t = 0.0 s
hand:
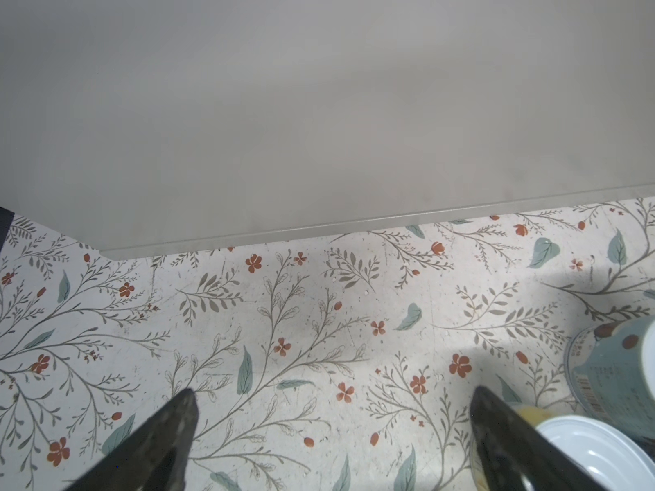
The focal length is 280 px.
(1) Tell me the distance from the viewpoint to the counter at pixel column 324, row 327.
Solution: Approx. 24.0cm.
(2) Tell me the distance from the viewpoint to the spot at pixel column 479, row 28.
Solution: Approx. 10.9cm.
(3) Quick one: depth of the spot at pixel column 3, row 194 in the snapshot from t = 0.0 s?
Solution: Approx. 18.3cm.
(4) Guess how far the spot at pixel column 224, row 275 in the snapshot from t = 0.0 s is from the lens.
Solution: Approx. 26.9cm.
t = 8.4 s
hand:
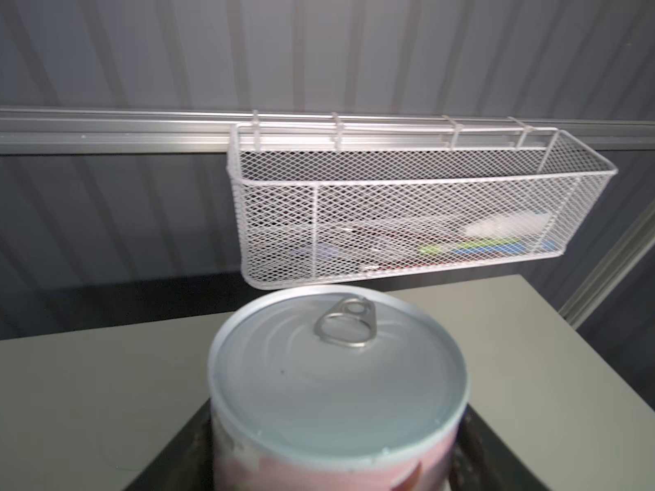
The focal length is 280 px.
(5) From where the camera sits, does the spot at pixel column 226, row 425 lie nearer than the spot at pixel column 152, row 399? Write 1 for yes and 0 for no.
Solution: 1
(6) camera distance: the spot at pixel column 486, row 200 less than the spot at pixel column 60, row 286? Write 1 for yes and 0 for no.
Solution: 1
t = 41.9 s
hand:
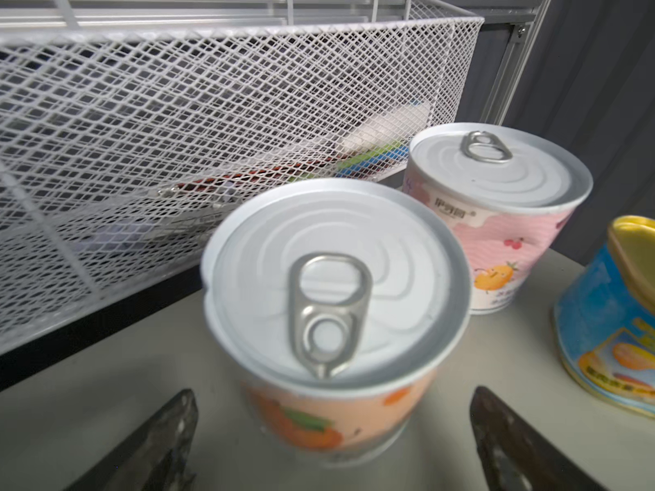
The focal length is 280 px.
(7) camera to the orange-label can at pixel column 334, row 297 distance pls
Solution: Approx. 7.1cm.
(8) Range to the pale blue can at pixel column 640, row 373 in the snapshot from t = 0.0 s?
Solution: Approx. 15.0cm.
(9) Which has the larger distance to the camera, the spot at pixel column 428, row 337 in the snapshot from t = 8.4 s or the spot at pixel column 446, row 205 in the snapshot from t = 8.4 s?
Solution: The spot at pixel column 446, row 205 in the snapshot from t = 8.4 s.
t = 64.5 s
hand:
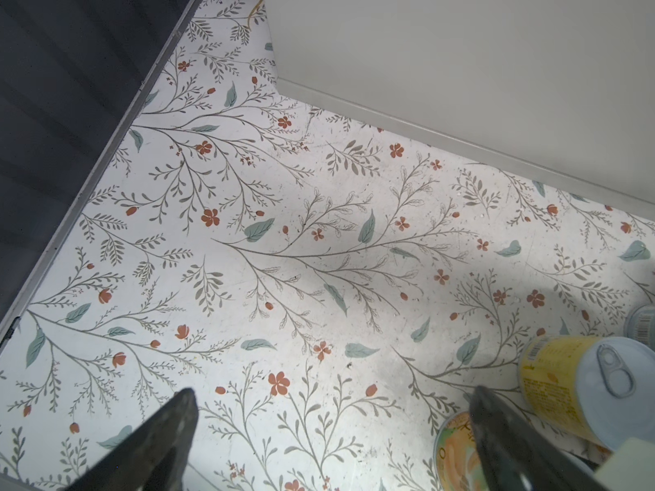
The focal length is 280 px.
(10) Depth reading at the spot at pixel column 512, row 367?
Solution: Approx. 25.1cm.
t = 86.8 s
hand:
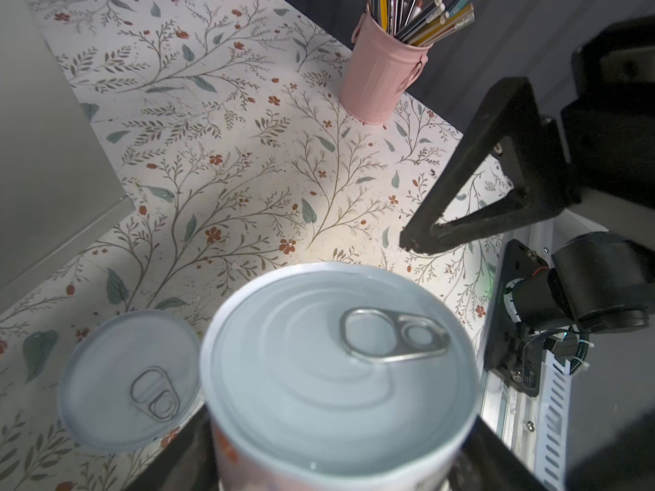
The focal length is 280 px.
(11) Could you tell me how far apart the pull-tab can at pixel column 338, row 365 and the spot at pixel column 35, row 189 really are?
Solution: Approx. 22.6cm.
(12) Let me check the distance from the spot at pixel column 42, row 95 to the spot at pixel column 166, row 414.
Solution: Approx. 18.3cm.
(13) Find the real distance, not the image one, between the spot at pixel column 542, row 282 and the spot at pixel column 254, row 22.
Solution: Approx. 53.6cm.
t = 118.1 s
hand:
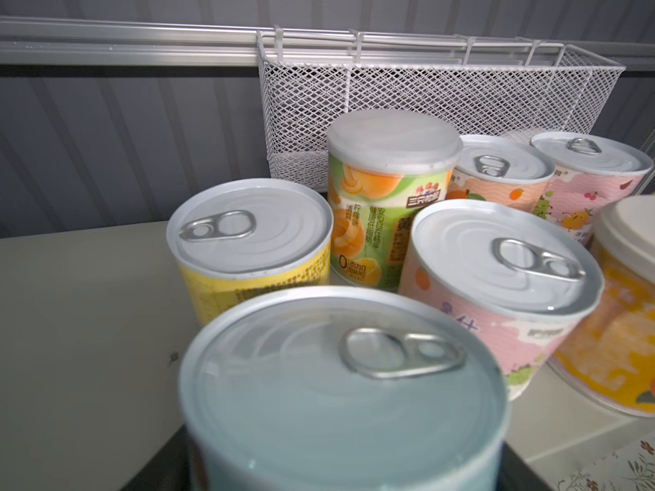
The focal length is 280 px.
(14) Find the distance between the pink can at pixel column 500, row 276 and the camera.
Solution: Approx. 10.7cm.
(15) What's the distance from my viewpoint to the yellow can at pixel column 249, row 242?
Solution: Approx. 12.2cm.
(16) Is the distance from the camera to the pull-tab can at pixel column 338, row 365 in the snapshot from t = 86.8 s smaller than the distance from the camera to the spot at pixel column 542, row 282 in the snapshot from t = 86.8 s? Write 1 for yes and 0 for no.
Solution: 1
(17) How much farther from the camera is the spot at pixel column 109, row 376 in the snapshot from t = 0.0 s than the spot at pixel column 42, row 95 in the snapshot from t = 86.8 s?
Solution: 9.3cm.
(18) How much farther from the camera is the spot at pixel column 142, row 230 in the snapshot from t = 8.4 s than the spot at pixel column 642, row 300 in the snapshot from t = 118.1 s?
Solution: 24.4cm.
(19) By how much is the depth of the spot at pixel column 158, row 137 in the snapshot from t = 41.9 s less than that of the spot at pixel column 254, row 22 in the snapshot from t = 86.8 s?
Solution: 31.9cm.
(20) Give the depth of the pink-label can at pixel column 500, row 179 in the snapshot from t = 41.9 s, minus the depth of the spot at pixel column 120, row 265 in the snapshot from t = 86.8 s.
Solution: -13.0cm.
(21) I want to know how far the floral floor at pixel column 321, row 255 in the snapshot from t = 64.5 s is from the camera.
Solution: Approx. 27.5cm.
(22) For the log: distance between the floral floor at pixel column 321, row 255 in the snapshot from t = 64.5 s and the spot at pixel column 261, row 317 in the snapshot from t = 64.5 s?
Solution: Approx. 8.0cm.
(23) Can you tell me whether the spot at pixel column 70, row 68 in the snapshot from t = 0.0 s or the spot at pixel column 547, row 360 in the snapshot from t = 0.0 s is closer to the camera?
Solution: The spot at pixel column 70, row 68 in the snapshot from t = 0.0 s.
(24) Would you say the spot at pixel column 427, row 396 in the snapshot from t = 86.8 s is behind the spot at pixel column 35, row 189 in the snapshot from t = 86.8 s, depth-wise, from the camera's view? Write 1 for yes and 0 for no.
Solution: 0
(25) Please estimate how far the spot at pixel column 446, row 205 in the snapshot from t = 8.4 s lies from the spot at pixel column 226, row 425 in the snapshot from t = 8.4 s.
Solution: Approx. 24.2cm.
